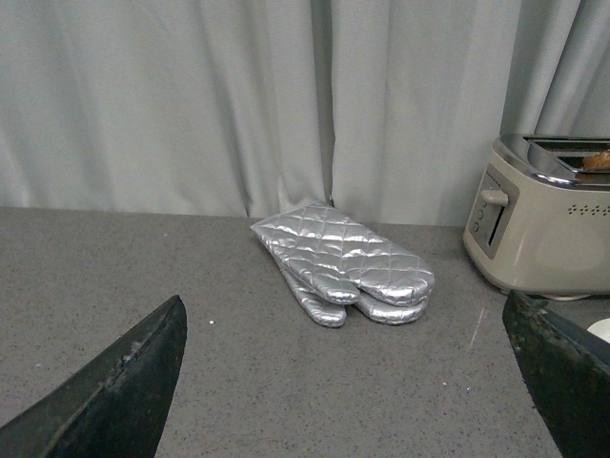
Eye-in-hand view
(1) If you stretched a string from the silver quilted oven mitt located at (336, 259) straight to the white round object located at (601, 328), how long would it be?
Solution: About 0.345 meters
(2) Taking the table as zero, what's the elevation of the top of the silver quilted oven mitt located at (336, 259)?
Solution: About 0.051 meters
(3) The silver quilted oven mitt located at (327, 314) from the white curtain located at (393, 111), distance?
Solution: About 0.326 meters
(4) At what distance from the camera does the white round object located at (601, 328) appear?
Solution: About 0.472 meters
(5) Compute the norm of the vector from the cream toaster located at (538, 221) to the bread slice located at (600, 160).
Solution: About 0.139 meters
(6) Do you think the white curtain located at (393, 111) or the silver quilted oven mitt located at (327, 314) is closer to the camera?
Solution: The silver quilted oven mitt
